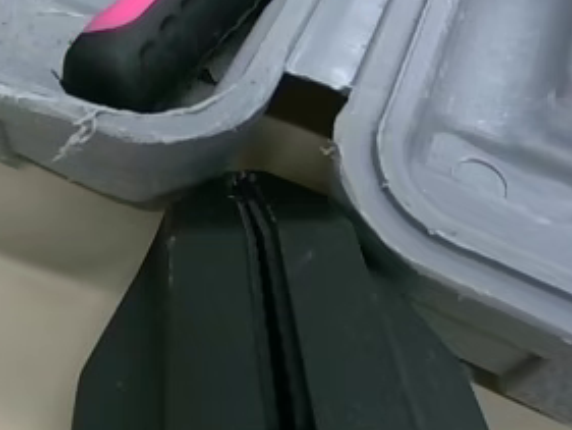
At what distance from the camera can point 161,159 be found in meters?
0.08

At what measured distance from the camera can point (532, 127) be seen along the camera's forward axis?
106mm

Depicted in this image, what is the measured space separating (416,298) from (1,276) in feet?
0.15

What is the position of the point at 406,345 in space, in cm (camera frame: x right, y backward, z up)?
(1.0, -7.2, -1.1)

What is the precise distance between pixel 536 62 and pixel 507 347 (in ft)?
0.15

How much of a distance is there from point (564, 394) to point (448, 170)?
2.8cm

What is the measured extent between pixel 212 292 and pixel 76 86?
32 millimetres

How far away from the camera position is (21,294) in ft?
0.30

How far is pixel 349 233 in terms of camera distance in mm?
77

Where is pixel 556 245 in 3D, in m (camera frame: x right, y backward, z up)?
(0.026, -0.083, -0.003)

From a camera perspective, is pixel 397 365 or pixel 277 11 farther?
pixel 277 11

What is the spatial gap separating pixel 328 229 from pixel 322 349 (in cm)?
1.7

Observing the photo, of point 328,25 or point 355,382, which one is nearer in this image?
point 355,382

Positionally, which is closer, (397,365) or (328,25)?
(397,365)

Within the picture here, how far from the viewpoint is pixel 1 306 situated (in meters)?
0.09

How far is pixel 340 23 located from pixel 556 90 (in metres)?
0.03

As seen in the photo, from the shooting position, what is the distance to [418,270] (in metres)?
0.08

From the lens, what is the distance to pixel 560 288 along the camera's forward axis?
0.08 metres

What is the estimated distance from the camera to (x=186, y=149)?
0.266ft

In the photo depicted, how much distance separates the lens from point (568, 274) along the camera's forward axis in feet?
0.26

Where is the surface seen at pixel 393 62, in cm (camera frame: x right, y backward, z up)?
(1.2, -9.2, 1.7)
